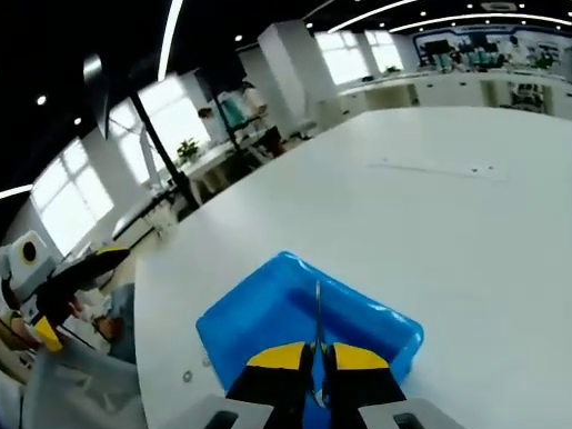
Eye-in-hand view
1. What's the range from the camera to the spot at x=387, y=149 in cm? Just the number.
51.2
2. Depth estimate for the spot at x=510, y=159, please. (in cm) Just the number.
27.3
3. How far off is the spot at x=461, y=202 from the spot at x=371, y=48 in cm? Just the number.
645.4
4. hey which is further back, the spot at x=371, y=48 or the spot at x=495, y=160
spot at x=371, y=48
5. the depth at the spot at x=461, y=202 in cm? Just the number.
25.3
